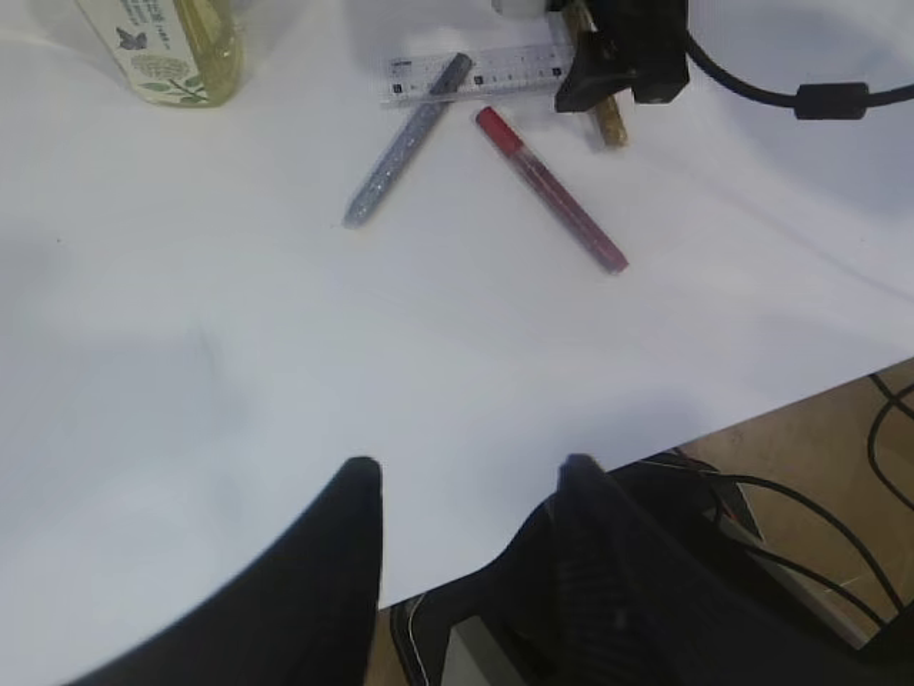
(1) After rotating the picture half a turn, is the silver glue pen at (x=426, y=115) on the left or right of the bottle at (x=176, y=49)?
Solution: left
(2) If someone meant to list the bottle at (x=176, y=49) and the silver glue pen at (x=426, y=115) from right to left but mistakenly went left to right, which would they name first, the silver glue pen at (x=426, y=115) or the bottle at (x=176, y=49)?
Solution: the bottle
